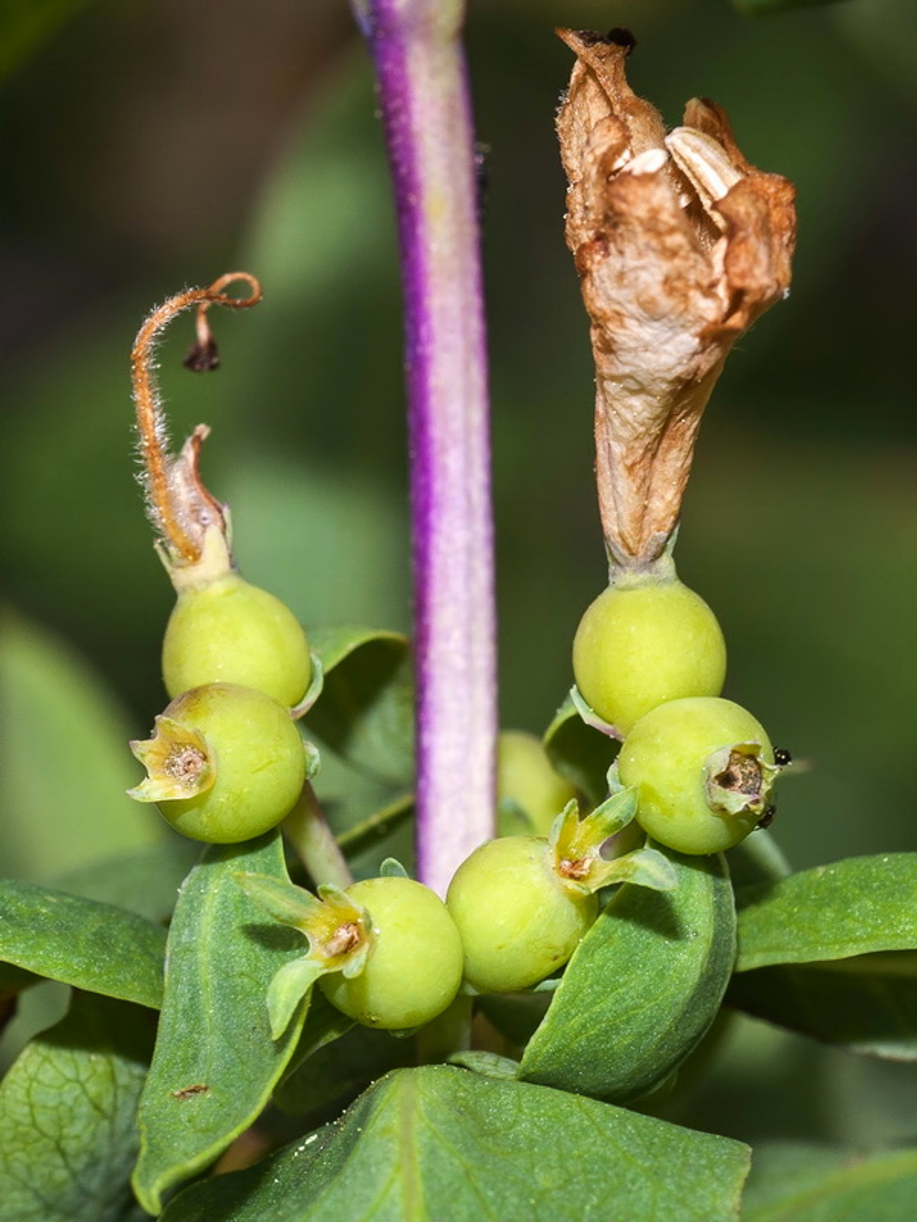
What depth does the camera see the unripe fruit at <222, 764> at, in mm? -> 99 millimetres
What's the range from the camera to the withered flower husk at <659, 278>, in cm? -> 10.0 centimetres
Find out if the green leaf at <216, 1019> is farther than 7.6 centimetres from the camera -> yes
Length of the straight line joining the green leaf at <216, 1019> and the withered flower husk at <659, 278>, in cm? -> 3.6 centimetres
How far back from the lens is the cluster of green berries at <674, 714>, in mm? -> 99 millimetres
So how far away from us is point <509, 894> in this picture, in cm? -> 9.9 centimetres
